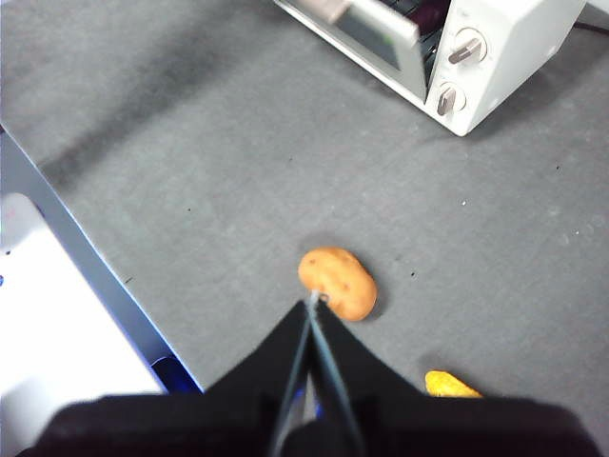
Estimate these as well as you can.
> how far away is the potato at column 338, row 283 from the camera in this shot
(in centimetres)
43.7 centimetres, roughly.
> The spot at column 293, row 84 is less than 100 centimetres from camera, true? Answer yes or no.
Yes.
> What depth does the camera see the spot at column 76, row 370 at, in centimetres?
Roughly 45.3 centimetres from the viewpoint.
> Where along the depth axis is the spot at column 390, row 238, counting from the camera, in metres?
About 0.513 metres.
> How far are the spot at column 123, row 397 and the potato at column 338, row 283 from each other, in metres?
My estimate is 0.386 metres.
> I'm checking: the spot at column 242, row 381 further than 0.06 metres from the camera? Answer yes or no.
Yes.
